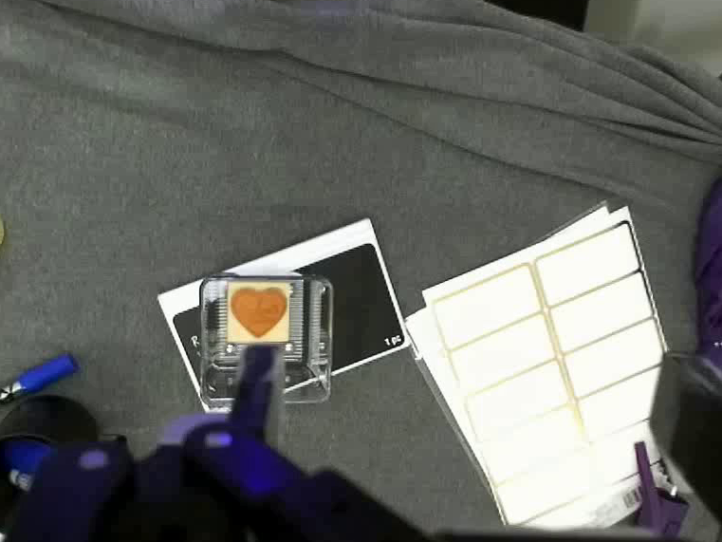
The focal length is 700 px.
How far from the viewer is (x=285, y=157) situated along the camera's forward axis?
1.954 ft

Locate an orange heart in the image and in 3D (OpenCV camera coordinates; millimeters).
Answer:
(260, 311), at (-82, 33, 563)

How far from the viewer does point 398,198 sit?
62.1 cm

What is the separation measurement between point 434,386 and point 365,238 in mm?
157

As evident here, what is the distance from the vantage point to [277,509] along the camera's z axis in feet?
0.29

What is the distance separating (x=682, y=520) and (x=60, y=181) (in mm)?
666

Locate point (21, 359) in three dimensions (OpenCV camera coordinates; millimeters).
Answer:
(-287, 75, 580)

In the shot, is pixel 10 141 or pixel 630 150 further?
pixel 630 150

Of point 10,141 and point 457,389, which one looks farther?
point 457,389

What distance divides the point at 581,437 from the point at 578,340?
0.10 metres

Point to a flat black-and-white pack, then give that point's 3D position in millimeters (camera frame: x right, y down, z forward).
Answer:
(361, 298), at (0, 25, 626)

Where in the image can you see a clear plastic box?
[311,331]

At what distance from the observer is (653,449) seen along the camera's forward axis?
2.334ft

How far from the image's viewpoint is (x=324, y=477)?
9.6cm

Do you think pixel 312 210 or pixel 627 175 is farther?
pixel 627 175

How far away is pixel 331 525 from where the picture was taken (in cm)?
8.6

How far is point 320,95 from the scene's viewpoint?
23.34 inches

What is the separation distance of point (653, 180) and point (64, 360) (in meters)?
0.55

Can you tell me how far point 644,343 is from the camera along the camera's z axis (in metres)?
0.69

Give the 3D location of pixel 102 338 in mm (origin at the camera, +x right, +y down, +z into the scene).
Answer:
(-221, 58, 590)
